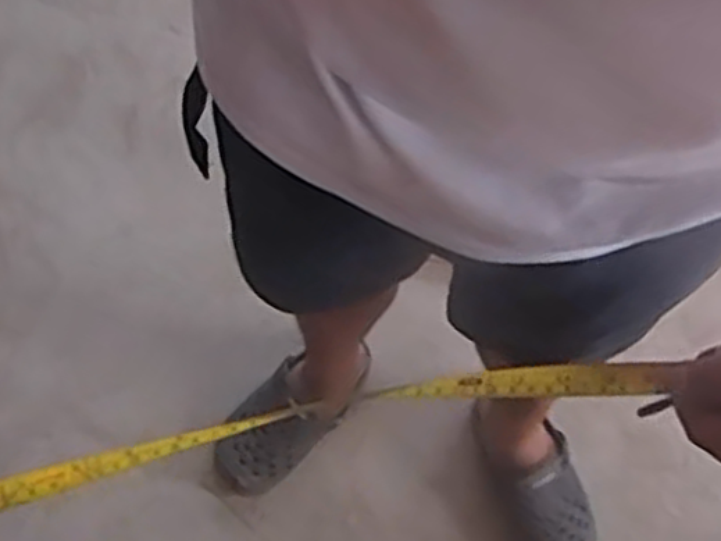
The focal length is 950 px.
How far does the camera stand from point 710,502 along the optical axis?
1.354 m

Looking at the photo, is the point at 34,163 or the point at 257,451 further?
the point at 34,163

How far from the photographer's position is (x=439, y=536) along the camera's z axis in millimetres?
1271

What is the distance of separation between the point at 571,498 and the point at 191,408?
532mm

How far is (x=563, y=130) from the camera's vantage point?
342 mm

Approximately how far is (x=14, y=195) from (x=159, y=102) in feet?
0.928

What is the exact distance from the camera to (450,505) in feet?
4.181

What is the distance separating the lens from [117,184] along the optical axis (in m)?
1.478

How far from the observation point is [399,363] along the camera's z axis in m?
1.309

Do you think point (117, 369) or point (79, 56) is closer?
point (117, 369)

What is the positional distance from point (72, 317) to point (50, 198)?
20.3 cm

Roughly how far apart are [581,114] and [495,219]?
21.3cm

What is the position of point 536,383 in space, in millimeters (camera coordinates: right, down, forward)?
(91, 59, 506)

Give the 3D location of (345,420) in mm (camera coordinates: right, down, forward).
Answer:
(-21, 204, 1284)

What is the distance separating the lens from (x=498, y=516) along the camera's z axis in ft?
4.223

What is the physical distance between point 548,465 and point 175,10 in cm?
94.0

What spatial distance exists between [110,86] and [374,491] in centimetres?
77.8

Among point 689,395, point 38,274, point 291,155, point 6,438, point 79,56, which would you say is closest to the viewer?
point 689,395

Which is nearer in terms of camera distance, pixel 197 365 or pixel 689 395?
pixel 689 395

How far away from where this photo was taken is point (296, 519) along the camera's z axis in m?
1.217

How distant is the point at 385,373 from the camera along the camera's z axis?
1.305 meters

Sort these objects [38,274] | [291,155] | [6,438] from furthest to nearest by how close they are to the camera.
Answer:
[38,274] > [6,438] > [291,155]

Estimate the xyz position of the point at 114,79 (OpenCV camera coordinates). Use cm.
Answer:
(-40.1, -31.0, 153.3)
